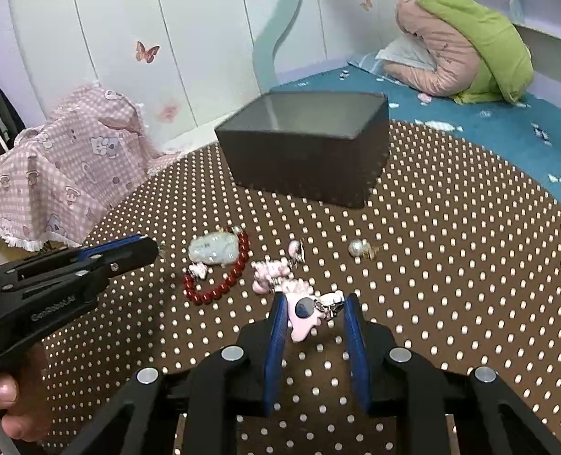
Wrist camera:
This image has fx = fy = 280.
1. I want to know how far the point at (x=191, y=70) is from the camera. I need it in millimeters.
1216mm
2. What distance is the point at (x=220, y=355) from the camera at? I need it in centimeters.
7.8cm
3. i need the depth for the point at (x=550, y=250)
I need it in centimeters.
14.4cm
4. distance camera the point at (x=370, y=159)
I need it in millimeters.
219mm
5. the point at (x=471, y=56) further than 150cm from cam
no
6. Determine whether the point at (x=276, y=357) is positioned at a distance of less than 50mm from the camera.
no
